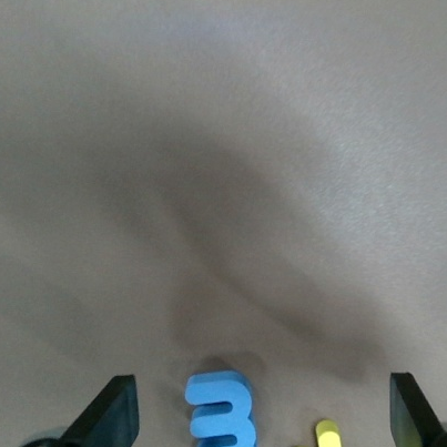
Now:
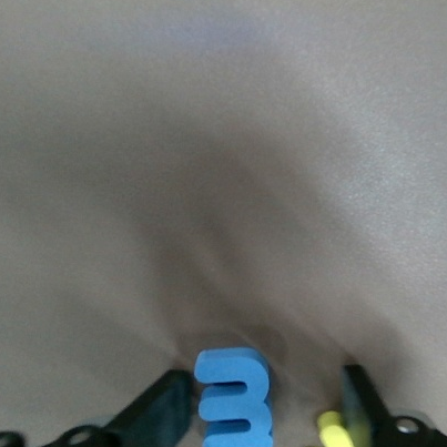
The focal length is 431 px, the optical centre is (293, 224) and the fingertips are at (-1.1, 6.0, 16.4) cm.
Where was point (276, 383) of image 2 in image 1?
[258, 400]
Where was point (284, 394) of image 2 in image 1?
[264, 408]
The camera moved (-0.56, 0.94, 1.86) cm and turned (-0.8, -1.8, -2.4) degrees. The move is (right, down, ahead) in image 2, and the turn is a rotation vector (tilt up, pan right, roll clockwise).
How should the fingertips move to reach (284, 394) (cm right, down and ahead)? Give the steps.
Match in image 1: (264, 408)
Lens distortion: small
Without the rotation = (264, 408) rotated by (0.8, 1.8, 2.4) degrees = (270, 400)
Disparity in x = 270 − 284 = -14 px
Pixels from centre = 270 − 293 = -23 px
Depth = (focal length × move right − pixels from centre × move ahead) ÷ disparity = (431 × (-0.56) − (-23) × 1.86) ÷ (-14) = (-241.36 − (-42.78)) ÷ (-14) = -198.58 ÷ (-14) = 14.2 cm
Right of the camera = (x − centre x) × depth ÷ focal length = (284 − 293) × 14.2 ÷ 431 = -0.3 cm
Down from the camera = (y − centre y) × depth ÷ focal length = (394 − 224) × 14.2 ÷ 431 = 5.6 cm
Offset = (right, down, depth) − fingertips = (-0.3, 5.6, 14.2) − (-1.1, 6.0, 16.4) = (0.8, -0.4, -2.2) cm
Between the fingers? yes
